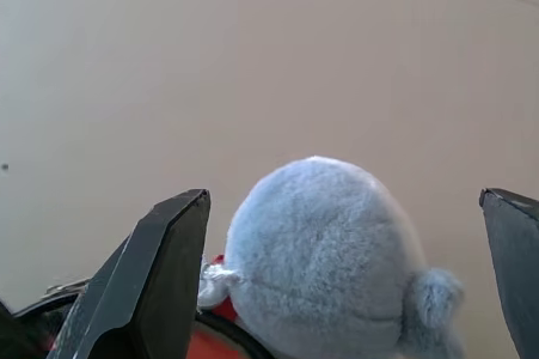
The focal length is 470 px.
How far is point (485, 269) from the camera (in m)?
0.25
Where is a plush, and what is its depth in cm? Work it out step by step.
Pixel: (326, 277)
Edge pixels: (237, 212), (460, 342)
Span in pixels = √((460 − 237)² + (342 − 212)²) = 258 px
True span ≈ 11.0 cm
Depth = focal length × true span / span in pixels = 470 × 11.0 / 258 = 20.0 cm
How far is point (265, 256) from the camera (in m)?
0.20
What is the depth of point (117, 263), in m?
0.09
